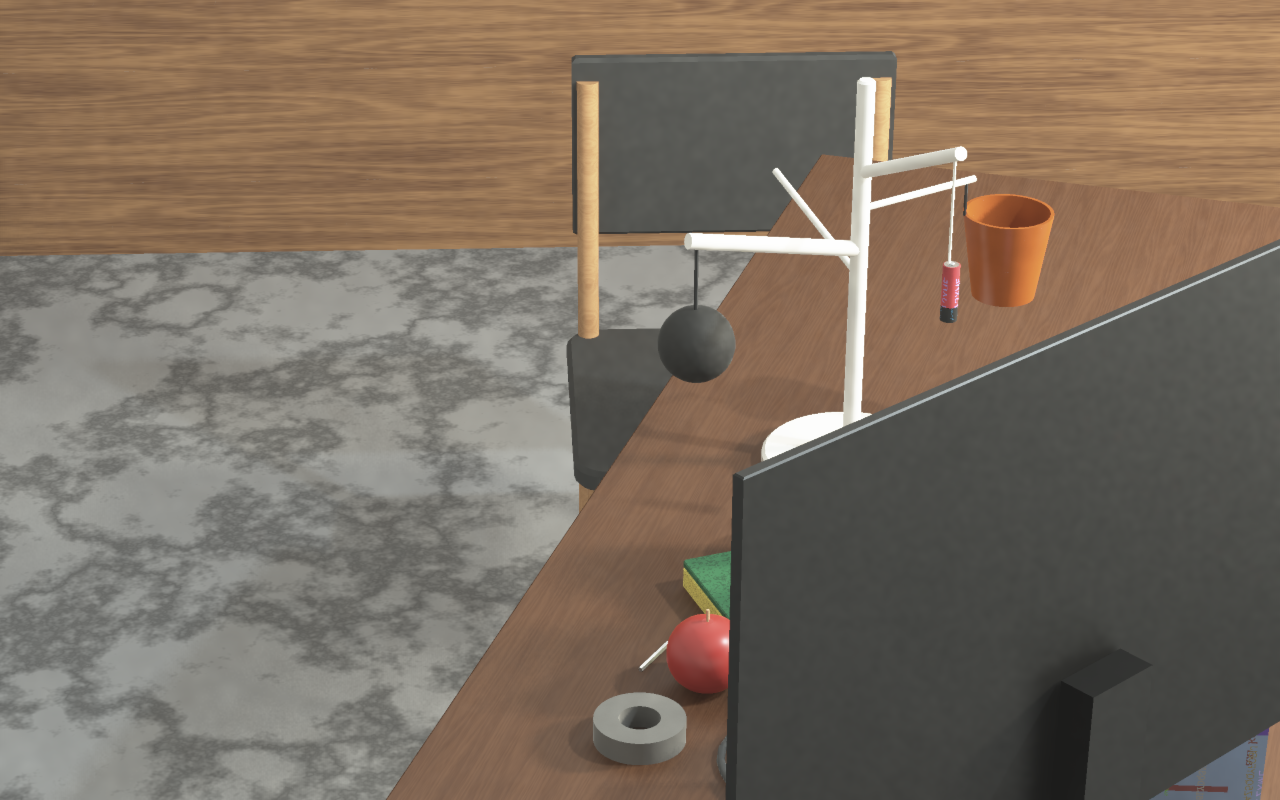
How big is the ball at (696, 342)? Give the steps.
Real span ~ 6.5 cm
Endpoints: (669, 371), (723, 316)
Span in the image = sqrt((723 - 669)**2 + (371 - 316)**2) = 77 px
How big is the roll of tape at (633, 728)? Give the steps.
Real span ~ 6.9 cm
Endpoints: (593, 728), (685, 728)
Span in the image = 685 - 593 = 92 px
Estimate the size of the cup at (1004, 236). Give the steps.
Real span ~ 10.4 cm
Endpoints: (990, 304), (1013, 195)
Span in the image = sqrt((1013 - 990)**2 + (304 - 195)**2) = 111 px
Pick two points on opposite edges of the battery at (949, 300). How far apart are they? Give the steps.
Real span ~ 5.2 cm
Endpoints: (948, 322), (951, 261)
Span in the image = sqrt((951 - 948)**2 + (322 - 261)**2) = 61 px
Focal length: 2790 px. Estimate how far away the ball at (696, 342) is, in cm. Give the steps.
Depth = focal length * real span / span in the image = 2790 * 6.5 / 77 = 235.5 cm
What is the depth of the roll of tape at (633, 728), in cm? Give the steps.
Depth = focal length * real span / span in the image = 2790 * 6.9 / 92 = 209.2 cm
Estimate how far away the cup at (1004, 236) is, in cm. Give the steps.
Depth = focal length * real span / span in the image = 2790 * 10.4 / 111 = 261.4 cm
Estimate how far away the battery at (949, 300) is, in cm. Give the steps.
Depth = focal length * real span / span in the image = 2790 * 5.2 / 61 = 237.8 cm
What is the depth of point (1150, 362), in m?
1.61
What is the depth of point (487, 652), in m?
2.22
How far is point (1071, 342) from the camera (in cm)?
155.3
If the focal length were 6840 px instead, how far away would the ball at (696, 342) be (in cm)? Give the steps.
Depth = focal length * real span / span in the image = 6840 * 6.5 / 77 = 577.4 cm
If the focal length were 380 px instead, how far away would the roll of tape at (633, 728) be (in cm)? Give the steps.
Depth = focal length * real span / span in the image = 380 * 6.9 / 92 = 28.5 cm
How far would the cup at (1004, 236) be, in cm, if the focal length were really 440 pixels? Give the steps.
Depth = focal length * real span / span in the image = 440 * 10.4 / 111 = 41.2 cm
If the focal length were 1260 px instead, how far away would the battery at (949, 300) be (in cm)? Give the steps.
Depth = focal length * real span / span in the image = 1260 * 5.2 / 61 = 107.4 cm
